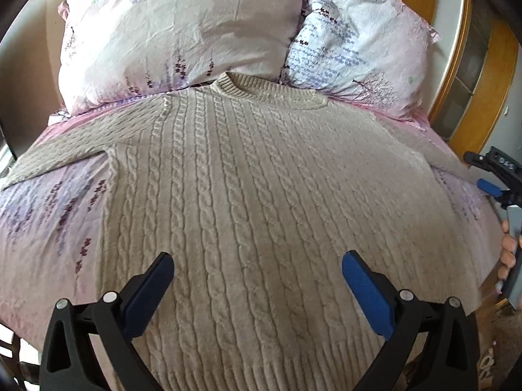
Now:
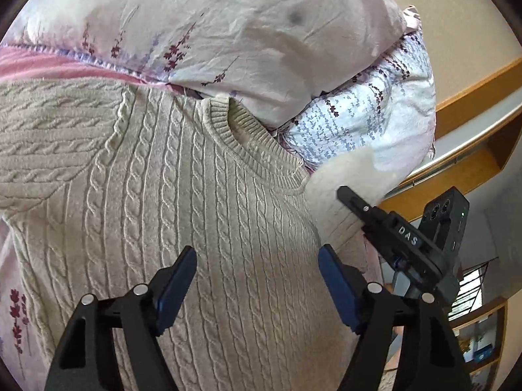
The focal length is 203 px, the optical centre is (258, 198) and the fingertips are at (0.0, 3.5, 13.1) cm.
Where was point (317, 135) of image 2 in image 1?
[307, 64]
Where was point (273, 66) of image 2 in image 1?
[235, 41]
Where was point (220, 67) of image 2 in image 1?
[207, 59]
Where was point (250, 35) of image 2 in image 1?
[207, 35]
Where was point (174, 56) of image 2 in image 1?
[181, 68]
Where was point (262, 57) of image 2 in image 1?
[224, 41]
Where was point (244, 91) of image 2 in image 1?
[233, 64]
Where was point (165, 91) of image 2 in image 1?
[188, 88]
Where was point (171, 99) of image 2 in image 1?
[193, 90]
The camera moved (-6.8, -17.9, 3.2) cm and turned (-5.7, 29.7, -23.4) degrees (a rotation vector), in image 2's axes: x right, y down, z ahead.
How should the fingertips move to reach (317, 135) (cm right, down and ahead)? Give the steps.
Match in image 1: (307, 64)
Lens distortion: too large to triangulate
Depth ≈ 32.0 cm
Right of the camera ≈ 9.9 cm
Down from the camera ≈ -10.6 cm
Offset = (right, down, depth) − fingertips = (9.9, -10.6, 32.0) − (0.0, 3.5, 13.1) = (9.9, -14.1, 18.9) cm
Is that point where the fingertips would close? no
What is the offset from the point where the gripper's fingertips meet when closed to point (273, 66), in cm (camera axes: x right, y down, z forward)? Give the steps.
Match in image 1: (235, 41)
Lens distortion: too large to triangulate
Depth ≈ 19.4 cm
Right of the camera ≈ 1.7 cm
Down from the camera ≈ -14.8 cm
Offset = (right, down, depth) − fingertips = (1.7, -14.8, 19.4) − (0.0, 3.5, 13.1) = (1.7, -18.3, 6.3) cm
Is that point where the fingertips would close? no
